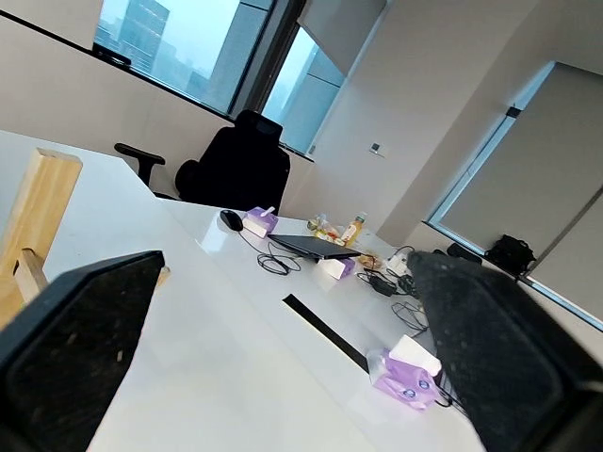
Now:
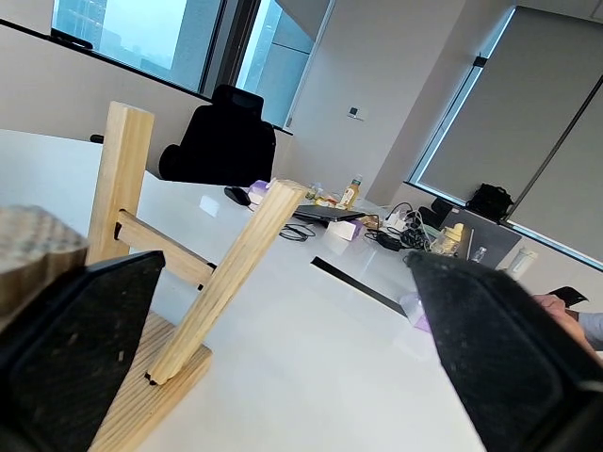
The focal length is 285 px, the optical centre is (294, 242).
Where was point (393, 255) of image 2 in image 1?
[382, 299]
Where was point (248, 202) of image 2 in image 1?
[240, 228]
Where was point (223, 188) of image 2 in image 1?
[220, 211]
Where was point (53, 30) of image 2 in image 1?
[95, 45]
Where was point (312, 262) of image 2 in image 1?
[284, 299]
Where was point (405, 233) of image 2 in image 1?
[403, 278]
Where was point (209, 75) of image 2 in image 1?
[239, 99]
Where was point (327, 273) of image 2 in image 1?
[297, 314]
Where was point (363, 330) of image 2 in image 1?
[310, 385]
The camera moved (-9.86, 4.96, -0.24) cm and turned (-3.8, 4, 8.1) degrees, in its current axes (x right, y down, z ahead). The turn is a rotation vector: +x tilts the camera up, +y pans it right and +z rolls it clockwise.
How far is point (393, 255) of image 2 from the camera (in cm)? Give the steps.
Match in image 1: (382, 299)
Lens distortion: small
Without the rotation = (382, 299) rotated by (3.8, -4, -8.1) degrees = (366, 268)
Parallax in x = 366 - 393 = -27 px
Pixels from centre = 366 - 294 = 72 px
Depth = (focal length * move right - pixels from centre * move ahead) / parallax = (285 * (-9.86) - 72 * (-0.24)) / (-27) = (-2810.1 - (-17.28)) / (-27) = -2792.82 / (-27) = 103.4 cm
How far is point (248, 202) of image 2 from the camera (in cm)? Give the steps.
Match in image 1: (240, 228)
Lens distortion: small
Without the rotation = (240, 228) rotated by (3.8, -4, -8.1) degrees = (216, 218)
Parallax in x = 216 - 248 = -32 px
Pixels from centre = 216 - 294 = -78 px
Depth = (focal length * move right - pixels from centre * move ahead) / parallax = (285 * (-9.86) - (-78) * (-0.24)) / (-32) = (-2810.1 - 18.72) / (-32) = -2828.82 / (-32) = 88.4 cm
